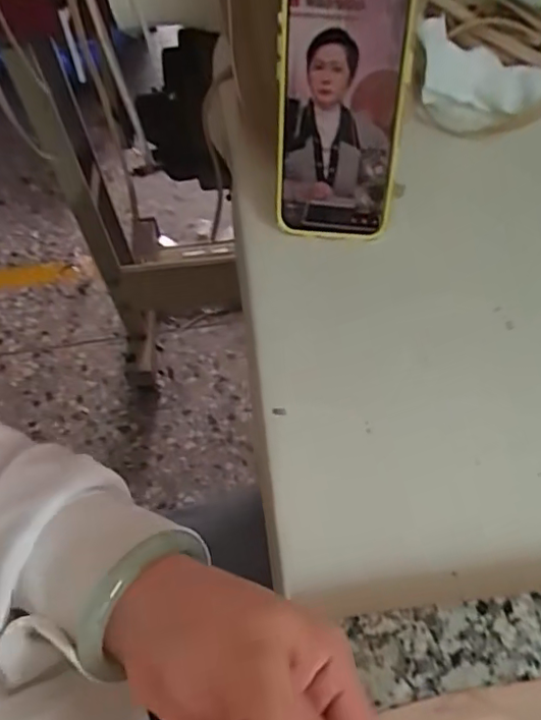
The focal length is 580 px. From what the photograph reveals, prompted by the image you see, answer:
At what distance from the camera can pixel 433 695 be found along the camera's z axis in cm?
24.8

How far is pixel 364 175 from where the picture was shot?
0.411 metres

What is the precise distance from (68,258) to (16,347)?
27.5 cm

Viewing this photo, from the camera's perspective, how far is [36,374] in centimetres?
133.2

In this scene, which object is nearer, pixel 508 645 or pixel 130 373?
pixel 508 645

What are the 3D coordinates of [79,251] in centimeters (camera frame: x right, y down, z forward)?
(-45.7, -25.6, 148.5)

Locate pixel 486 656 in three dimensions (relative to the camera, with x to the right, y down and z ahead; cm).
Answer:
(10.1, 13.9, 25.5)

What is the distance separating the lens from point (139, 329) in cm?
120.3

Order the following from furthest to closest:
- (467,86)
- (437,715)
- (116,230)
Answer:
(116,230), (467,86), (437,715)

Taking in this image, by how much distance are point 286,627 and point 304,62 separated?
0.334 meters

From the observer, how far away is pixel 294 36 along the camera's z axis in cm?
37.7

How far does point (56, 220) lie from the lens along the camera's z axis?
162.2 centimetres

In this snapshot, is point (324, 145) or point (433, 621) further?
point (324, 145)

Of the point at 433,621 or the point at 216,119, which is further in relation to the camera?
the point at 216,119

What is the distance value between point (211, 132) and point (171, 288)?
19.66 inches

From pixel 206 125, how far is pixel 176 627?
533 mm

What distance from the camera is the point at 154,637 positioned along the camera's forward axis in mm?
212

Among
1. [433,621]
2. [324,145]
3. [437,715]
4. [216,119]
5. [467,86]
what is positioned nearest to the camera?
[437,715]

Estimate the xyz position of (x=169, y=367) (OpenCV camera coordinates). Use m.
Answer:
(-0.218, 0.021, 1.299)

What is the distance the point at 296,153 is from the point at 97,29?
484 mm

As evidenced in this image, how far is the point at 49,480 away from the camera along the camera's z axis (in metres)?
0.294

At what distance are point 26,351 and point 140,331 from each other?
32.0 cm

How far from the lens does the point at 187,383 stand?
4.087 feet
